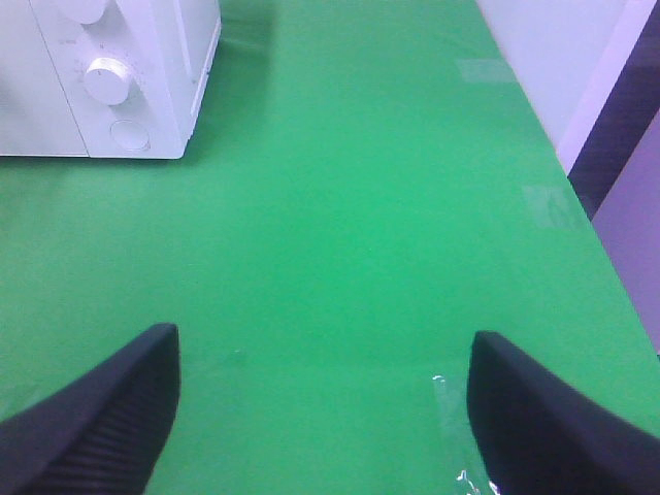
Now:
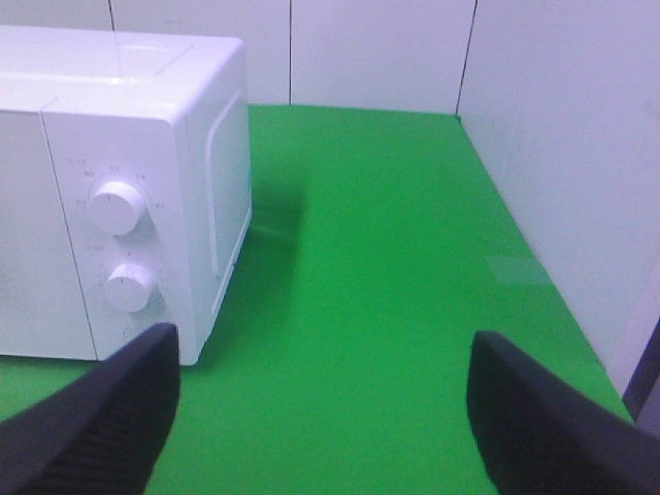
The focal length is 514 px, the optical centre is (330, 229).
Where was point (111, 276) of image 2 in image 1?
[89, 69]
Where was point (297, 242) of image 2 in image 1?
[269, 52]
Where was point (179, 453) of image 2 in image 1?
[177, 228]
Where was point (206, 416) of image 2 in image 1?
[197, 200]
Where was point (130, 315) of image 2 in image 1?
[112, 109]
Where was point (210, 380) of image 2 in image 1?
[197, 173]
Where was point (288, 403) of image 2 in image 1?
[269, 188]
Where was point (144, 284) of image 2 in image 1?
[122, 76]
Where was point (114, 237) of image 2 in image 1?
[85, 28]
